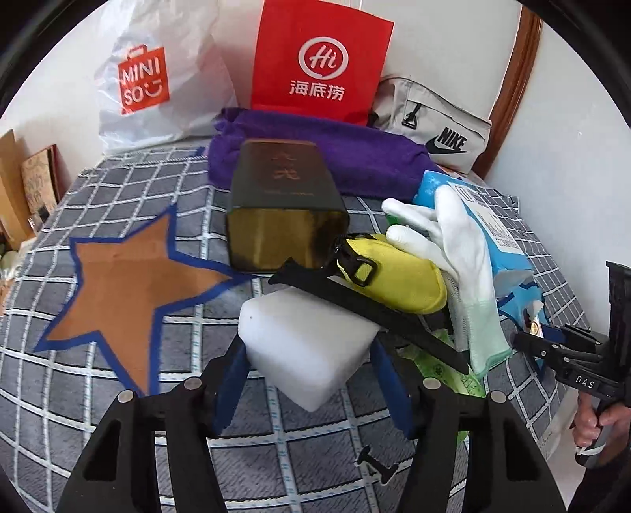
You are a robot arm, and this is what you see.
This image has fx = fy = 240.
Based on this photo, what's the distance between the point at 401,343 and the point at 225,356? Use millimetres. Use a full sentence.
The distance separating the point at 401,343 and the point at 225,356 is roughly 105 mm.
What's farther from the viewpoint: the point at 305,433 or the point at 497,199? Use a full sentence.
Between the point at 305,433 and the point at 497,199, the object deeper in the scene is the point at 497,199.
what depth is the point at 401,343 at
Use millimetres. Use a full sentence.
Looking through the camera, the point at 401,343 is about 142 mm away.
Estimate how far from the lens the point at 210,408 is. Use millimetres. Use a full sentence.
The camera is separated from the point at 210,408 by 66 mm.
